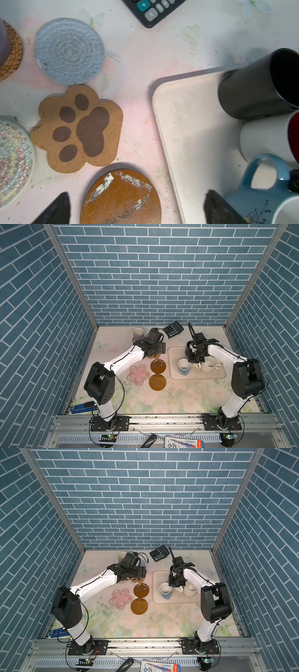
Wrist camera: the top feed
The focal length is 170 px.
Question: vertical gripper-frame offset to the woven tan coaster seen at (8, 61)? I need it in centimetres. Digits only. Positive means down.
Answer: -2.9

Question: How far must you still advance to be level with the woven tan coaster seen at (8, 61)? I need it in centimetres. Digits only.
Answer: 17.9

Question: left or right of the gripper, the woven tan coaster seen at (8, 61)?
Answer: left

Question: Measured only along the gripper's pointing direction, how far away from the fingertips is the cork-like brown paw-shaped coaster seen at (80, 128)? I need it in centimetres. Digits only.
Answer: 13.9

